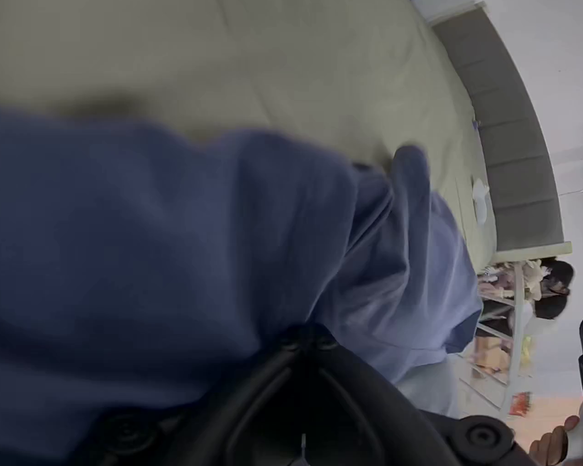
The nearer to the camera, of the surface at (128, 43) and the surface at (264, 66), is the surface at (128, 43).
Looking through the camera, the surface at (199, 59) is about 0.089 meters away.
Between the surface at (376, 50) and the surface at (128, 43), the distance is 0.262 meters.
From the look of it, the surface at (376, 50) is 0.231 meters from the camera.
The camera sees the surface at (116, 46) at a depth of 0.064 meters.
Of the surface at (307, 4) and the surface at (477, 53), the more distant from the viewpoint is the surface at (477, 53).
The surface at (477, 53) and the surface at (307, 4) are 1.133 meters apart.
